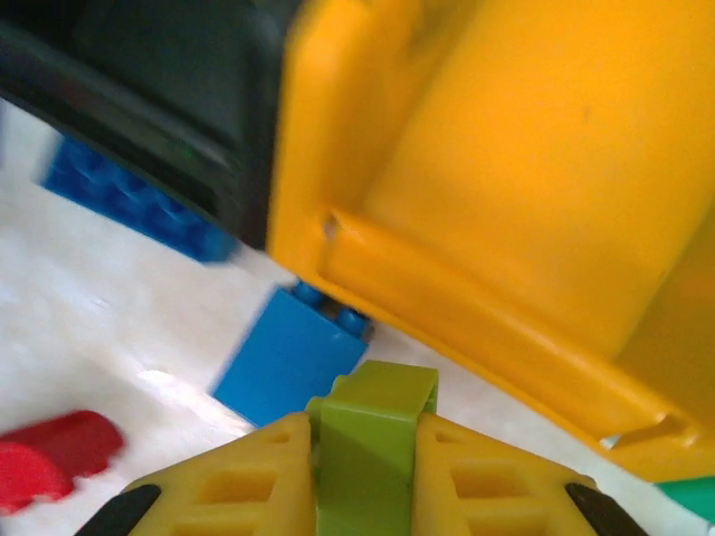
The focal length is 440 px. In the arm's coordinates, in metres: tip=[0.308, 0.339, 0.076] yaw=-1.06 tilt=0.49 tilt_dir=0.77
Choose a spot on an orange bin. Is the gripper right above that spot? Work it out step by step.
Orange bin: at (503, 168)
Spot straight below the gripper: (360, 438)
Error right in the picture ≈ 0.040 m
Error up in the picture ≈ 0.070 m
Picture right, in the arm's axes = (cos(yaw), sin(yaw)) = (cos(-1.06), sin(-1.06)) = (0.489, -0.872)
Picture up, in the arm's axes = (-sin(yaw), cos(yaw)) = (0.872, 0.489)
Move = error right × picture right + error up × picture up = 0.040 × (0.489, -0.872) + 0.070 × (0.872, 0.489) = (0.081, -0.001) m
New position = tip + move = (0.308, 0.339) + (0.081, -0.001) = (0.389, 0.338) m
Length of the move = √(0.081² + (-0.001)²) = 0.081 m
Lined up (within 0.02 m)? 0.081 ≥ 0.02, so no
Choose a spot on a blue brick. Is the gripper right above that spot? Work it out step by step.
Blue brick: at (293, 359)
Spot straight below the gripper: (360, 438)
Error right in the picture ≈ -0.025 m
Error up in the picture ≈ 0.011 m
Picture right, in the arm's axes = (cos(yaw), sin(yaw)) = (cos(-1.06), sin(-1.06)) = (0.489, -0.872)
Picture up, in the arm's axes = (-sin(yaw), cos(yaw)) = (0.872, 0.489)
Move = error right × picture right + error up × picture up = -0.025 × (0.489, -0.872) + 0.011 × (0.872, 0.489) = (-0.003, 0.027) m
New position = tip + move = (0.308, 0.339) + (-0.003, 0.027) = (0.305, 0.366) m
Length of the move = √((-0.003)² + 0.027²) = 0.027 m
Lined up (within 0.02 m)? 0.027 ≥ 0.02, so no
